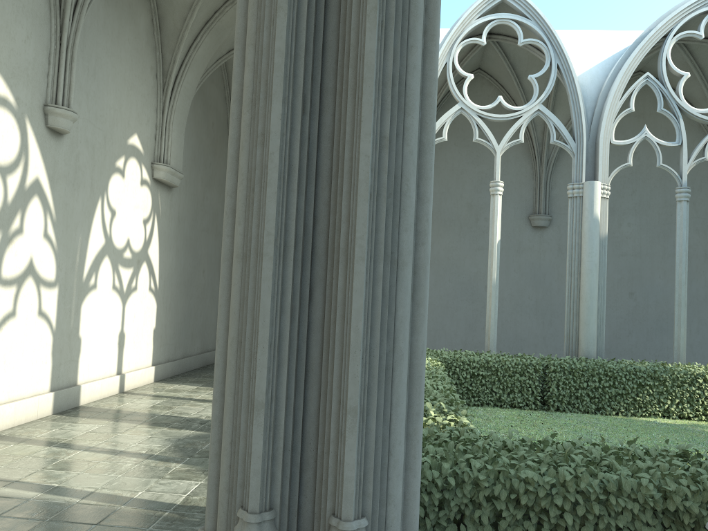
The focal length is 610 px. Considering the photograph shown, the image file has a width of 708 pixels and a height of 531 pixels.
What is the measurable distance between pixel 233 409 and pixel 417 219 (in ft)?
4.15

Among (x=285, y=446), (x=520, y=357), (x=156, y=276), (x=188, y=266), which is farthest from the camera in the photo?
(x=188, y=266)

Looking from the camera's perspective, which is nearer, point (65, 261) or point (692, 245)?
point (65, 261)

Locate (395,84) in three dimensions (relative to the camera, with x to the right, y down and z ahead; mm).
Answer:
(192, -846, 2859)

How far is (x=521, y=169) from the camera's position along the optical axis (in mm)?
15512

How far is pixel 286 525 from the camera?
278 cm

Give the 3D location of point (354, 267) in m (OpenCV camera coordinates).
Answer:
(0.00, 0.01, 2.70)

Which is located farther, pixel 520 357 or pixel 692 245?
pixel 692 245

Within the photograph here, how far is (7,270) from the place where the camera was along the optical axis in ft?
24.0

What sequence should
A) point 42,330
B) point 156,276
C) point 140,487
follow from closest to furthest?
point 140,487 < point 42,330 < point 156,276

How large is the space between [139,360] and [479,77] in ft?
35.1

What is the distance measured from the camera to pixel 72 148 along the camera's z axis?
859 centimetres

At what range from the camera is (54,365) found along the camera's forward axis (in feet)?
27.5

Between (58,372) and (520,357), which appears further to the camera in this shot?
(520,357)

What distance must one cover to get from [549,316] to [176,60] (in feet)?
33.9

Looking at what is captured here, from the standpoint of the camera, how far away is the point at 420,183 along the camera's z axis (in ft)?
9.82

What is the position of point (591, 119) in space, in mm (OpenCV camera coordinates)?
(4452, -2728, 11494)

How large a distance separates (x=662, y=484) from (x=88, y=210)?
8.32 meters

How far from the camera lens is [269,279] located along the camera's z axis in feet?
8.98

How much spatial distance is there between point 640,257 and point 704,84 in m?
4.24

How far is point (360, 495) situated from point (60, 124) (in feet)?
23.5

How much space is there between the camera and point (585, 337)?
35.5 feet

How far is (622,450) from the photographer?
3.87 m
